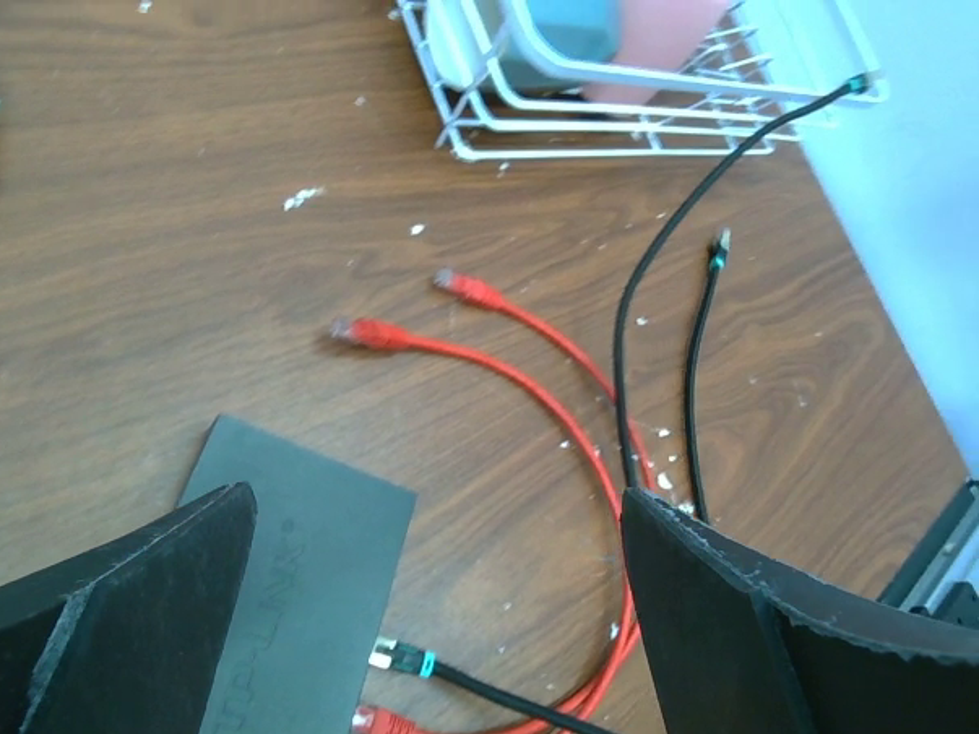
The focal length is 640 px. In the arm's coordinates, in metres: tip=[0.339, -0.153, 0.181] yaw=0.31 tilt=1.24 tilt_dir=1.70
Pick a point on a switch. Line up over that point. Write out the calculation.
Switch: at (289, 569)
Going straight down, the gripper lands at: (287, 558)
Offset right in the picture ≈ 0.001 m
Offset up in the picture ≈ -0.004 m
Picture right, in the arm's axes = (cos(yaw), sin(yaw)) = (cos(0.31), sin(0.31)) = (0.952, 0.305)
Picture up, in the arm's axes = (-sin(yaw), cos(yaw)) = (-0.305, 0.952)
Move = offset right · picture right + offset up · picture up = 0.001 · (0.952, 0.305) + (-0.004) · (-0.305, 0.952) = (0.002, -0.004) m
Goal = tip + move = (0.339, -0.153) + (0.002, -0.004) = (0.341, -0.157) m
Distance to move = √(0.002² + (-0.004)²) = 0.004 m
Lined up before moving (within 0.02 m)? 0.004 < 0.02, so yes
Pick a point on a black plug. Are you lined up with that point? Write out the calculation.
Black plug: at (395, 658)
Going straight down, the gripper lands at: (287, 558)
Offset right in the picture ≈ 0.053 m
Offset up in the picture ≈ -0.041 m
Picture right, in the arm's axes = (cos(yaw), sin(yaw)) = (cos(0.31), sin(0.31)) = (0.952, 0.305)
Picture up, in the arm's axes = (-sin(yaw), cos(yaw)) = (-0.305, 0.952)
Move = offset right · picture right + offset up · picture up = 0.053 · (0.952, 0.305) + (-0.041) · (-0.305, 0.952) = (0.063, -0.023) m
Goal = tip + move = (0.339, -0.153) + (0.063, -0.023) = (0.402, -0.176) m
Distance to move = √(0.063² + (-0.023)²) = 0.067 m
Lined up (within 0.02 m)? 0.067 ≥ 0.02, so no
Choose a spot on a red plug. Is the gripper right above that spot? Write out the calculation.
Red plug: at (379, 723)
Going straight down, the gripper lands at: (287, 558)
Offset right in the picture ≈ 0.049 m
Offset up in the picture ≈ -0.068 m
Picture right, in the arm's axes = (cos(yaw), sin(yaw)) = (cos(0.31), sin(0.31)) = (0.952, 0.305)
Picture up, in the arm's axes = (-sin(yaw), cos(yaw)) = (-0.305, 0.952)
Move = offset right · picture right + offset up · picture up = 0.049 · (0.952, 0.305) + (-0.068) · (-0.305, 0.952) = (0.067, -0.050) m
Goal = tip + move = (0.339, -0.153) + (0.067, -0.050) = (0.406, -0.203) m
Distance to move = √(0.067² + (-0.050)²) = 0.084 m
Lined up (within 0.02 m)? 0.084 ≥ 0.02, so no
